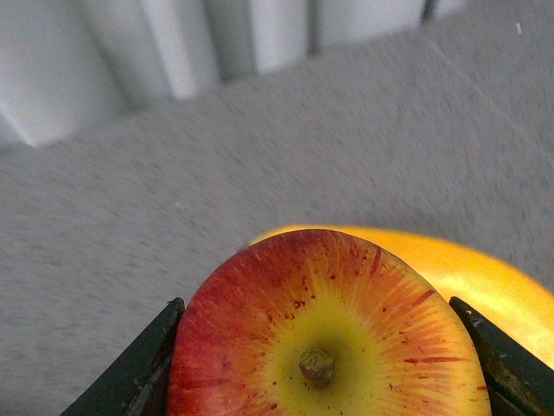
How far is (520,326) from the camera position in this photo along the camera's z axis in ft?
0.560

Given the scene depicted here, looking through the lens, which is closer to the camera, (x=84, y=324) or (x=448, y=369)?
(x=448, y=369)

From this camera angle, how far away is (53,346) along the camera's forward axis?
0.700 ft

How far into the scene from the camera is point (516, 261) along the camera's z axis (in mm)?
228

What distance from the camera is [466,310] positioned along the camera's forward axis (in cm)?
8.7

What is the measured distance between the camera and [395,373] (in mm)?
70

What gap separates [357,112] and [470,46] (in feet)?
0.408

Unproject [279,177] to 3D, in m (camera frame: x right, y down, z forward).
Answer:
(0.002, -0.021, 0.273)

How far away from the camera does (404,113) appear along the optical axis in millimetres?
301

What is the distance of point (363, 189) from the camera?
0.865 ft

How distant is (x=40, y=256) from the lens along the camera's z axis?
0.247 metres

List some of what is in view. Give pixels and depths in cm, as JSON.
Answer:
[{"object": "apple", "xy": [329, 355], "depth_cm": 7.3}]

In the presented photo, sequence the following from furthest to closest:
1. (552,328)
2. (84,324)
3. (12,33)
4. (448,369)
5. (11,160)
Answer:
1. (11,160)
2. (12,33)
3. (84,324)
4. (552,328)
5. (448,369)

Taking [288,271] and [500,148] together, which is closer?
[288,271]

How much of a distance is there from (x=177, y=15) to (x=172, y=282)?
0.186 m

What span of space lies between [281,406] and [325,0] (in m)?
0.349

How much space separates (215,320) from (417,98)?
28.3cm

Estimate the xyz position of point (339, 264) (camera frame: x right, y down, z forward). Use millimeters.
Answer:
(12, 11, 79)
